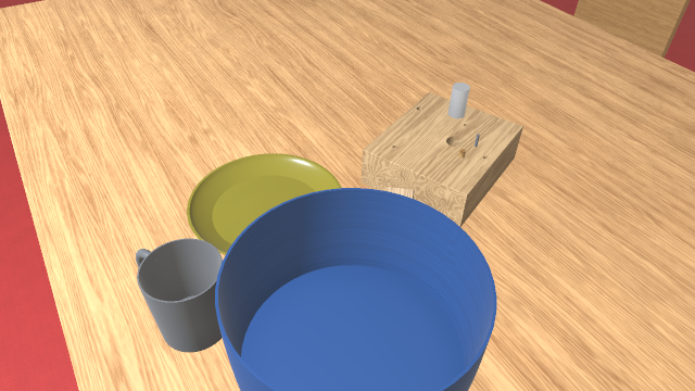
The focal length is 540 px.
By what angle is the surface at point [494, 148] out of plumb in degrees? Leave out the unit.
89

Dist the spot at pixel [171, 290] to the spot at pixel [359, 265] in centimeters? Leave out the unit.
22.5

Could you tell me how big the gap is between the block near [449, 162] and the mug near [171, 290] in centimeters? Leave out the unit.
27.5

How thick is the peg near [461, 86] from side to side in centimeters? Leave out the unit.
2.6

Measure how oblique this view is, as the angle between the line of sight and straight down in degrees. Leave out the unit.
48

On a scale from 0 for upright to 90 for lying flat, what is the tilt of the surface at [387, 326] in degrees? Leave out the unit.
90

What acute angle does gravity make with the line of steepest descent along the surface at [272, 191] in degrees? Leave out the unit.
90

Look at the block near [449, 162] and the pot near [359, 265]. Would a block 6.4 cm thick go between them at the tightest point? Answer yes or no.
yes

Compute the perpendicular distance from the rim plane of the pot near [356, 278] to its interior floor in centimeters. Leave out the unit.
12.0

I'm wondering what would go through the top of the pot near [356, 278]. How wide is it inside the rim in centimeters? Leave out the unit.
25.3

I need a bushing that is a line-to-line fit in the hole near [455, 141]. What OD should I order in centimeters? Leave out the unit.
2.6

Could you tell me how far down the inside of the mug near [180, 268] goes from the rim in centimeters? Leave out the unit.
9.0

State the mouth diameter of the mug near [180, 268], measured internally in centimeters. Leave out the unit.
8.2

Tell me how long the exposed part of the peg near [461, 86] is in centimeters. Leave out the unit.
4.8

